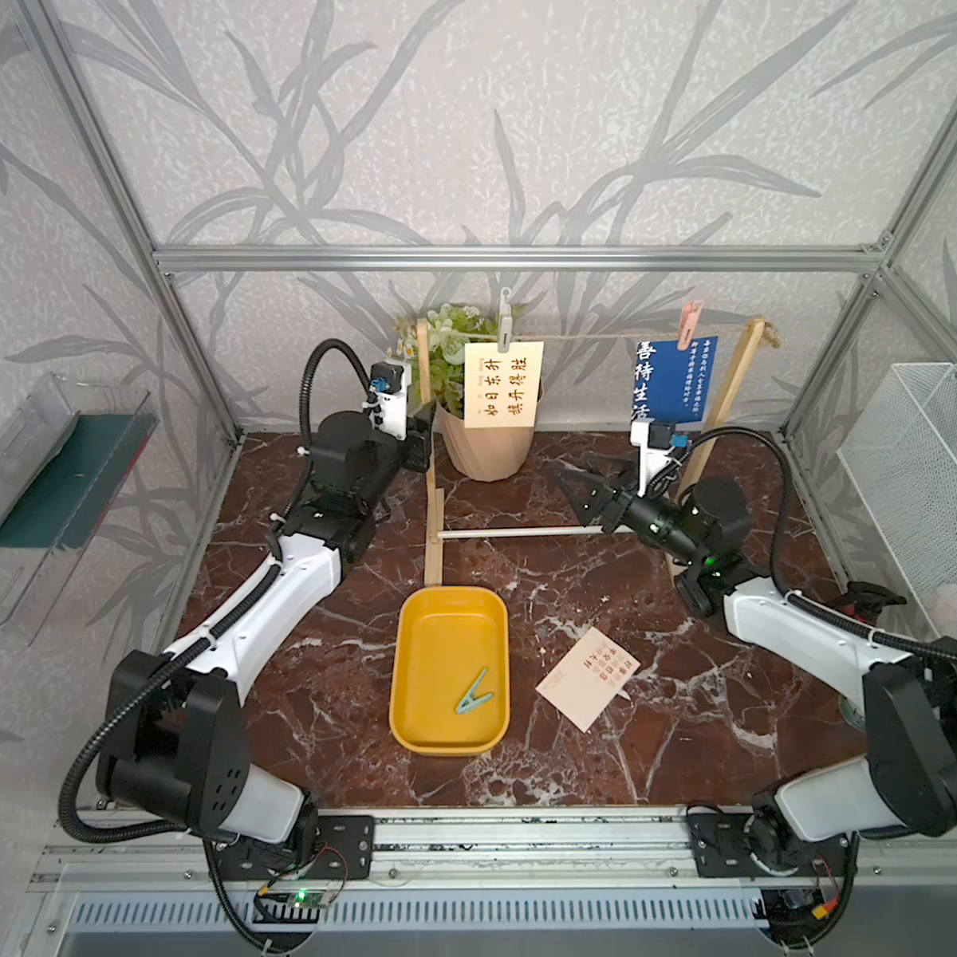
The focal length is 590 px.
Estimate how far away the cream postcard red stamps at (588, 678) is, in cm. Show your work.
Opposite edges: (564, 657), (613, 699)
True size ≈ 9.3 cm
Apparent size = √((613 - 564)² + (699 - 657)²) = 65 px
Distance = focal length × true size / apparent size = 590 × 9.3 / 65 = 84.4 cm
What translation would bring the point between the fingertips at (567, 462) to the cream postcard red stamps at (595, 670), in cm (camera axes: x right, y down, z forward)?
6.0, 31.4, 12.7
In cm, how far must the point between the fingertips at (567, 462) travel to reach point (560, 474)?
4.5
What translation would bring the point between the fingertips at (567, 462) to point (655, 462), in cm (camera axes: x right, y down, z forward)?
9.4, 0.2, -7.2
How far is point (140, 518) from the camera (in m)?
0.965
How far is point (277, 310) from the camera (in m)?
1.058
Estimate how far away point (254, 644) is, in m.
0.485
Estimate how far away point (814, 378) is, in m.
1.146
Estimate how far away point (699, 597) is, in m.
0.658
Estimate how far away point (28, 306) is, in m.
0.729
